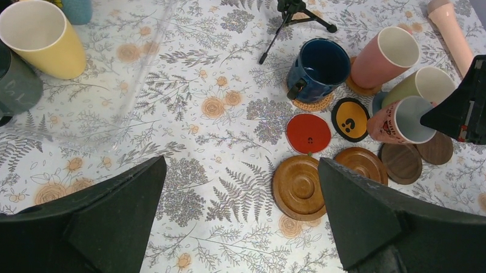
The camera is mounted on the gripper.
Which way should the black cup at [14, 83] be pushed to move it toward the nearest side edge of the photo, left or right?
left
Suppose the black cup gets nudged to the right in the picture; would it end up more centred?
yes
